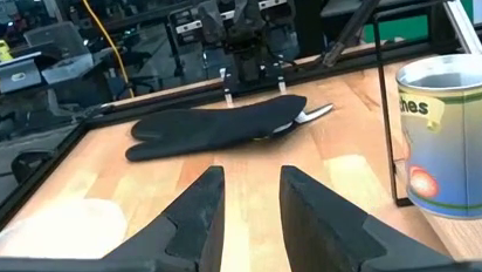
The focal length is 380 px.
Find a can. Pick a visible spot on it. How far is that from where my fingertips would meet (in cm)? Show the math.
Where the fingertips would meet: pixel (250, 180), depth ≈ 11.0 cm
Can: pixel (447, 138), depth ≈ 24.9 cm
Ahead = object depth − fingertip depth = 24.9 − 11.0 = 13.9 cm
Right of the fingertips ≈ 14.4 cm
Down from the fingertips ≈ -0.3 cm
Total distance = √(ahead² + right² + down²) = √(13.9² + 14.4² + (-0.3)²) = 20.0 cm
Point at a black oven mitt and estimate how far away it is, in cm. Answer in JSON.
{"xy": [177, 133], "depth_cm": 63.1}
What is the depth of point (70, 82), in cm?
204.6
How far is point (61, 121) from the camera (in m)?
3.68
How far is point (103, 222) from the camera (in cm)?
40.5
